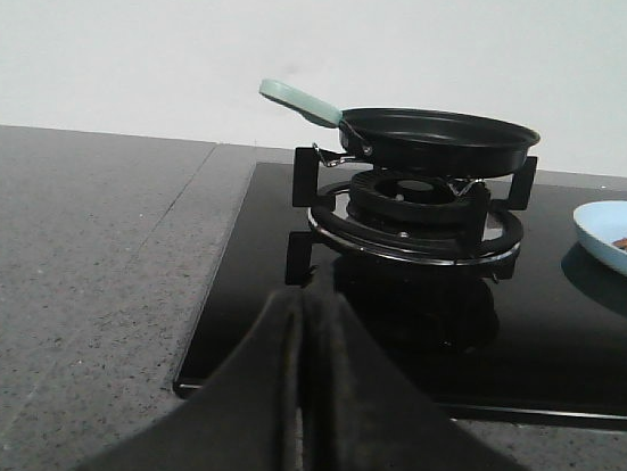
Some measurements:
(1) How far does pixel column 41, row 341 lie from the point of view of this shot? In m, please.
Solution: 0.285 m
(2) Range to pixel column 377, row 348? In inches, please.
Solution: 3.8 in
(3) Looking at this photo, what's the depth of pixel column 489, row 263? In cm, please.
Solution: 40.8 cm
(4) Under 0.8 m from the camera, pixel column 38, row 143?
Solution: yes
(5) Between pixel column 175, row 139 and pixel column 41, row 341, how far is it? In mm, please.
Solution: 481 mm
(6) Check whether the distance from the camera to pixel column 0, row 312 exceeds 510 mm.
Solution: no
